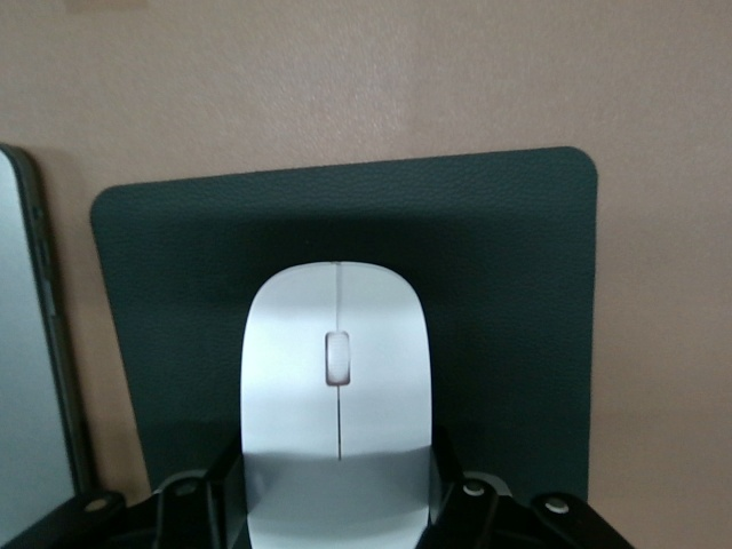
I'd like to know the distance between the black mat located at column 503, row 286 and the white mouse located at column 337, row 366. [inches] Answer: ~2.4 inches
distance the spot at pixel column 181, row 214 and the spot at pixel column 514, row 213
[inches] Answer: ~4.2 inches
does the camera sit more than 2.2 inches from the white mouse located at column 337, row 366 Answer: yes
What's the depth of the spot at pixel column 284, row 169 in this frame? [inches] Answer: ~5.4 inches
